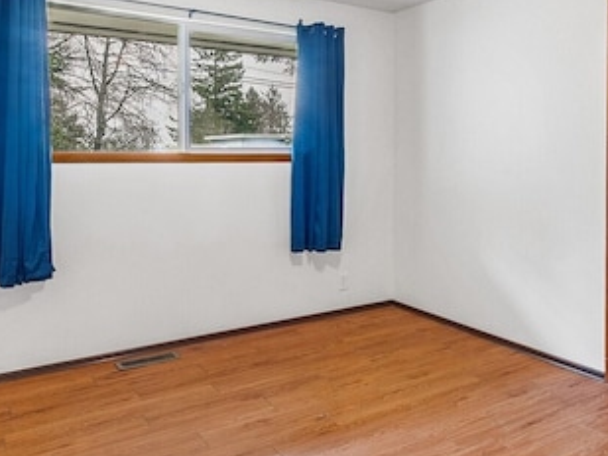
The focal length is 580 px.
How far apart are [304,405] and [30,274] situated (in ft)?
5.48

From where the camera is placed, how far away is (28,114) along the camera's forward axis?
3357 mm

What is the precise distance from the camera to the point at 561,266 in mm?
3410

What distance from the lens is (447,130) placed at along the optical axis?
4.23 m

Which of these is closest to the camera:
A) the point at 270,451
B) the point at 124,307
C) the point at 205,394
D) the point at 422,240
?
the point at 270,451

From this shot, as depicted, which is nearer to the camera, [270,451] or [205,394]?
[270,451]

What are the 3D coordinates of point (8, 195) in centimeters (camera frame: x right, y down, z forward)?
(-154, -19, 333)

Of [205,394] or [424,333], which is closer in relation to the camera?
[205,394]

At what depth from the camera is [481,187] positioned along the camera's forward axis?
3969 millimetres

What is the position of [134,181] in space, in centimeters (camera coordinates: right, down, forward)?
(-105, -31, 386)

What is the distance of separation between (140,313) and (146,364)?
36 cm

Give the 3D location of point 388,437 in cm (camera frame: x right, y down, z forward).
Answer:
(40, 94, 271)

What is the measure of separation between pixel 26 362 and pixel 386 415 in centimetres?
212

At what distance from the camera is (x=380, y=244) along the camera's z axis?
16.0 ft

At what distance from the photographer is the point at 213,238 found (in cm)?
416

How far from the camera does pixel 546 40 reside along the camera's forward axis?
3.34 metres

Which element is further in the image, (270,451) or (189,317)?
(189,317)

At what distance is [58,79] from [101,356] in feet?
5.60

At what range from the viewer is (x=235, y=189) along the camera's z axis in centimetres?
419

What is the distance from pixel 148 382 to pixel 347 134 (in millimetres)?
2279

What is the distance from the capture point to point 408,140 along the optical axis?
4.66 meters

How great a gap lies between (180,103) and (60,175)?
34.0 inches

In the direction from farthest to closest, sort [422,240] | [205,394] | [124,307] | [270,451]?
[422,240] > [124,307] > [205,394] > [270,451]
